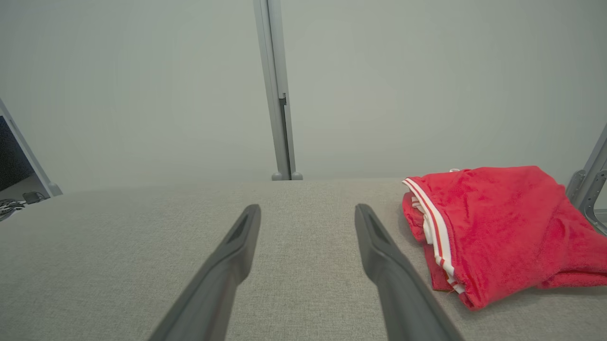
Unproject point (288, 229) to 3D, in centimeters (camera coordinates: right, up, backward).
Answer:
(-2.1, -5.7, -33.6)

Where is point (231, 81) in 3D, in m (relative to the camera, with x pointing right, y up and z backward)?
(-0.216, 0.330, -0.704)

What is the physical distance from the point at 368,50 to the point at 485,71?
0.33 metres

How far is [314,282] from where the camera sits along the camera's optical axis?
256mm

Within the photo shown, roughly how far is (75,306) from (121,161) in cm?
78.2

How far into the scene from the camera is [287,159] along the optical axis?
2.708ft

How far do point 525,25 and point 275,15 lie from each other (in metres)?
0.65

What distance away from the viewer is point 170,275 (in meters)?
0.28

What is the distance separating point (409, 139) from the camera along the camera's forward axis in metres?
0.73

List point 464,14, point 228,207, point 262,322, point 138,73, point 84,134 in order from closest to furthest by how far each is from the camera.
point 262,322
point 228,207
point 464,14
point 138,73
point 84,134

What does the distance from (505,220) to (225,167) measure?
2.578 feet

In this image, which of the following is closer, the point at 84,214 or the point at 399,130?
the point at 84,214

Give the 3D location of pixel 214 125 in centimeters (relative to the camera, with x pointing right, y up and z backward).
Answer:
(-29.4, 21.4, -77.5)

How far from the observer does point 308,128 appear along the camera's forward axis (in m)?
0.75

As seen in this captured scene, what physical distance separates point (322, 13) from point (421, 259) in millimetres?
637

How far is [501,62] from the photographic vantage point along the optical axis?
1.993ft

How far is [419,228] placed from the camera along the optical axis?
0.29 metres

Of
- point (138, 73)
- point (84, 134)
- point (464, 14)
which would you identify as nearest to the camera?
point (464, 14)

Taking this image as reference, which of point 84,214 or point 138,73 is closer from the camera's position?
point 84,214

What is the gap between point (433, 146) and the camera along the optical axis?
2.412 ft

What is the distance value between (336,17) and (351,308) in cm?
67.9

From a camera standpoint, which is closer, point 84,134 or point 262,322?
point 262,322

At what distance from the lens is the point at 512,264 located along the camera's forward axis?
0.716 feet
